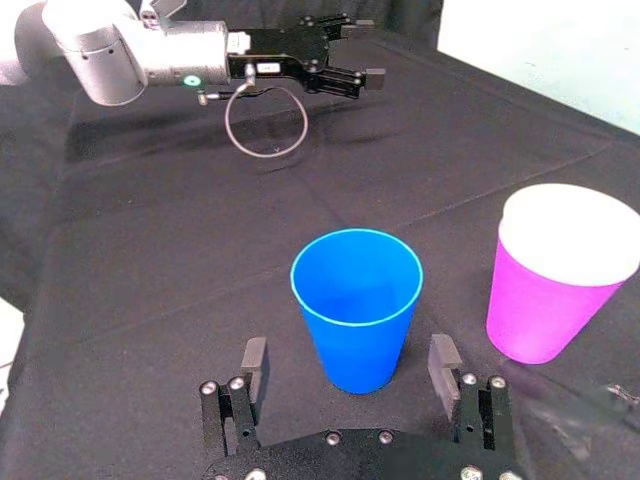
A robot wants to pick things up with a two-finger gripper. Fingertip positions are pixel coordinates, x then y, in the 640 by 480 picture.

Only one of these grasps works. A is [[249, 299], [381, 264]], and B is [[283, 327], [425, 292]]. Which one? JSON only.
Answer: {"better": "B", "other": "slips"}

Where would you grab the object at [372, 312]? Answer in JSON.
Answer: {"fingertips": [[278, 311], [438, 310]]}

